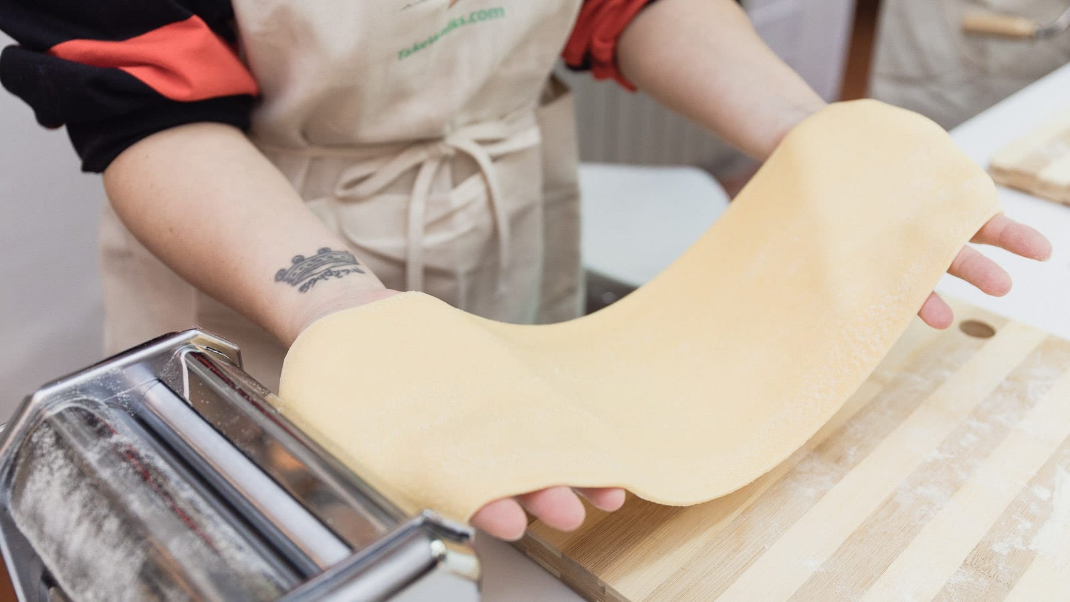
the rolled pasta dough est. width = 141 mm
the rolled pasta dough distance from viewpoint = 727 mm
